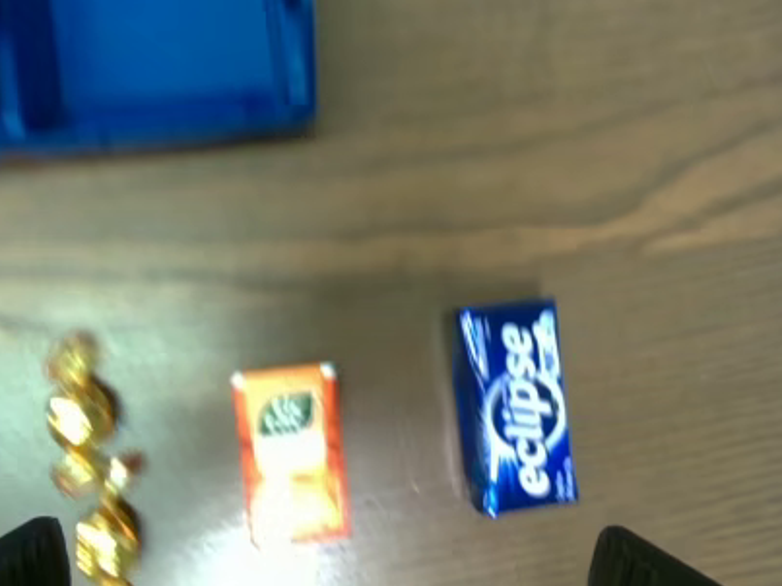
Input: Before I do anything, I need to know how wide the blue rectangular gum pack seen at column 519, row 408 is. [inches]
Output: ~1.6 inches.
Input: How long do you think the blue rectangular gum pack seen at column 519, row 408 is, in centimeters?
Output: ~7.6 centimeters.
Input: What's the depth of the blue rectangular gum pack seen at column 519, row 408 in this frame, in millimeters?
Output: ~233 millimeters.
